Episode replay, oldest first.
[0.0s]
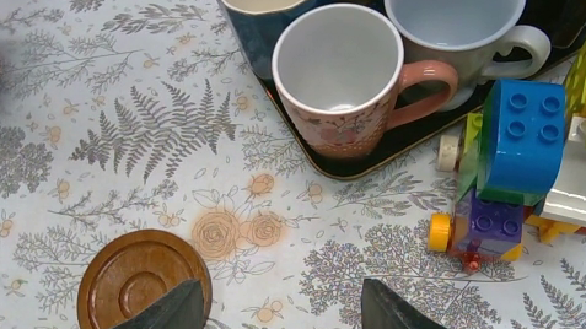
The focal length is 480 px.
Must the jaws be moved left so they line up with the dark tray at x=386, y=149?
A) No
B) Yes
A
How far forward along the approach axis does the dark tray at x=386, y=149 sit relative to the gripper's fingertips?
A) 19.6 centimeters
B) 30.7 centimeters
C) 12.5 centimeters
A
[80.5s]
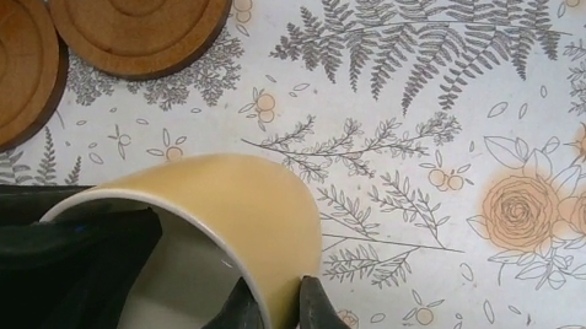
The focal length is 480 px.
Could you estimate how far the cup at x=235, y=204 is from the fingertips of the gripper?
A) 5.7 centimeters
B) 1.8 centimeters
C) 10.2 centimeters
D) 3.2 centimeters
D
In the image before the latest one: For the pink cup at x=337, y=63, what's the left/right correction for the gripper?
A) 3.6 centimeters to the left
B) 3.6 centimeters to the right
B
